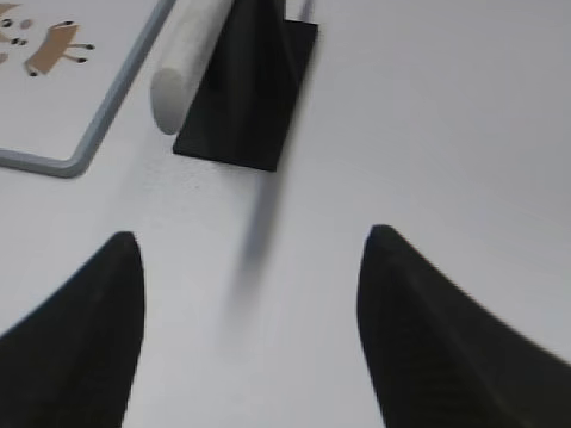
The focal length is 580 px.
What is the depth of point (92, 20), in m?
0.51
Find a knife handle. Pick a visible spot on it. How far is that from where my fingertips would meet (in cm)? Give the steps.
Where the fingertips would meet: at (254, 276), depth ≈ 12.1 cm
Knife handle: at (192, 45), depth ≈ 27.5 cm
Ahead = object depth − fingertip depth = 27.5 − 12.1 = 15.4 cm
Right of the fingertips ≈ -3.1 cm
Down from the fingertips ≈ -7.6 cm
Straight-line distance = √(ahead² + right² + down²) = √(15.4² + (-3.1)² + (-7.6)²) = 17.5 cm
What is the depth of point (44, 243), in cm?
38.7
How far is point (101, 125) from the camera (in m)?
0.44
